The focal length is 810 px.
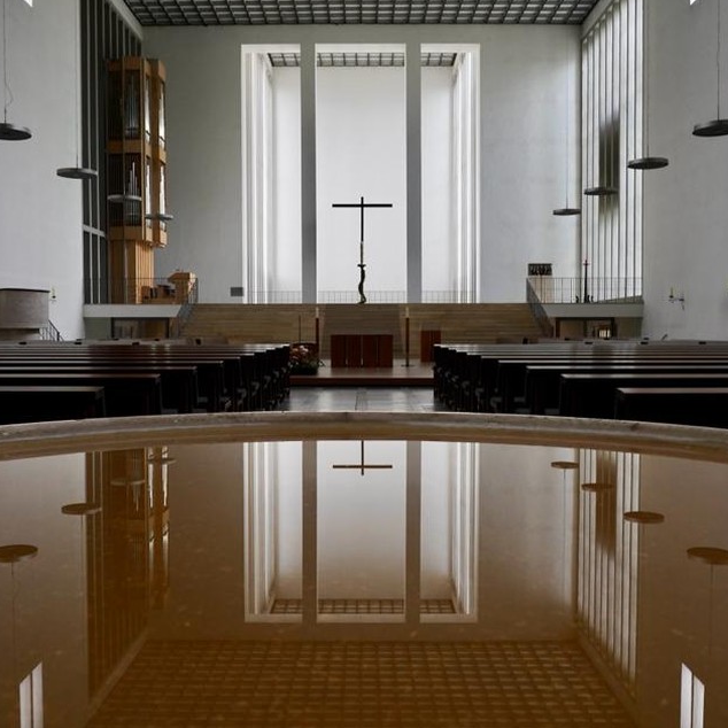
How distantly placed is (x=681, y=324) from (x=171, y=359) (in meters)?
12.9

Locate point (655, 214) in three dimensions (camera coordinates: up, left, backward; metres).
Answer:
(3.31, -6.44, -18.08)

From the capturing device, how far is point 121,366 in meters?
5.43

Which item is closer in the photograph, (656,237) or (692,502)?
(692,502)

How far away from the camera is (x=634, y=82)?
19679 mm

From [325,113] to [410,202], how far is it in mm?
6217

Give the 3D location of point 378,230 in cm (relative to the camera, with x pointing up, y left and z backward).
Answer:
(465, -50, -2831)

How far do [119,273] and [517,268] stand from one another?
11.3 metres

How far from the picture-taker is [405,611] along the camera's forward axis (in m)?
0.66

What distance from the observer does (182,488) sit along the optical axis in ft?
3.60

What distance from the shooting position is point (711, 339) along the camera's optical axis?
15.0m

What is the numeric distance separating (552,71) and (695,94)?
9048 millimetres

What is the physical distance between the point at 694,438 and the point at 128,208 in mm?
21293

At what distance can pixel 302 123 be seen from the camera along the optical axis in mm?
24288

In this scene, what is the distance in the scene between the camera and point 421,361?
18047 millimetres

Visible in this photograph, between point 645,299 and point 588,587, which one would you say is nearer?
point 588,587

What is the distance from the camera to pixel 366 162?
2869 cm

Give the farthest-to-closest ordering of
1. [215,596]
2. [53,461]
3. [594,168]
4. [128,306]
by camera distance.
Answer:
1. [594,168]
2. [128,306]
3. [53,461]
4. [215,596]

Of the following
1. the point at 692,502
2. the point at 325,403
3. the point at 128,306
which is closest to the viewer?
the point at 692,502

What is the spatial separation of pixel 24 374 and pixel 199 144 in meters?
20.8

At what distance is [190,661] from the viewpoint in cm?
55

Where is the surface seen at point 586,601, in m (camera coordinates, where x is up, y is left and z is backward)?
(-0.20, -0.18, -0.68)

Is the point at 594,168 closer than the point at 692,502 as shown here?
No
